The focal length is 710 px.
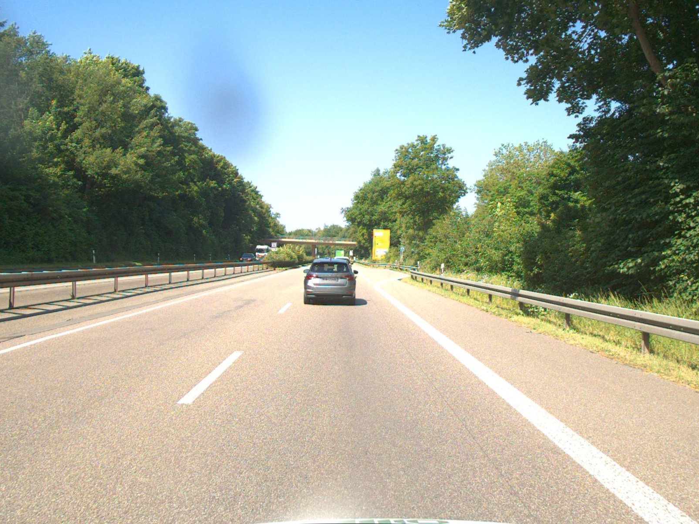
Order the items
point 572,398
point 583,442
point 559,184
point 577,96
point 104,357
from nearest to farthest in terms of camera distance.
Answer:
point 583,442 < point 572,398 < point 104,357 < point 577,96 < point 559,184

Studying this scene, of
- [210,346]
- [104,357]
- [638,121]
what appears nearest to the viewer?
[104,357]

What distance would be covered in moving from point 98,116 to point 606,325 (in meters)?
63.0

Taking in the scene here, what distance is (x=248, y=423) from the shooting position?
6.61 meters

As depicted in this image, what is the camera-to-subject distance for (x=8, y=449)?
5.62 m

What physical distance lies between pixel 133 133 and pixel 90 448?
226ft

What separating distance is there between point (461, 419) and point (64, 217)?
5690 centimetres

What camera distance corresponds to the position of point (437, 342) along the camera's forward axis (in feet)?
43.2

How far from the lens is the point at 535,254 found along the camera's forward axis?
2298 centimetres

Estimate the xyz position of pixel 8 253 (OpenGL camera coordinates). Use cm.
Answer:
(-2368, 55, -4926)

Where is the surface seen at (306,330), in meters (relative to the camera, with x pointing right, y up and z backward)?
(-0.90, -1.40, -15.05)

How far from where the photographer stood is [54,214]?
189 ft

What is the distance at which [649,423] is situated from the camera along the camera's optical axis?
6.73m

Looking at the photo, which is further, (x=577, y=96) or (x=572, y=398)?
(x=577, y=96)

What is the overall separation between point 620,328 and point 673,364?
3959 millimetres

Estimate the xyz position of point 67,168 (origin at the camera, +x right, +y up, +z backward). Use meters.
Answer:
(-27.91, 8.83, -70.00)

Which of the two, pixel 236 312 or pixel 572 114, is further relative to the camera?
pixel 572 114

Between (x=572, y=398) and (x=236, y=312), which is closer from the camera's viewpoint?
(x=572, y=398)

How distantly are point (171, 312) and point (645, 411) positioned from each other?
13.9 meters

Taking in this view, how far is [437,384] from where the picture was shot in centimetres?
877

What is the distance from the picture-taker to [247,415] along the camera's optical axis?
703cm

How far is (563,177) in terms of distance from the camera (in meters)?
61.6

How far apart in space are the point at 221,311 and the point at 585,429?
1443 cm
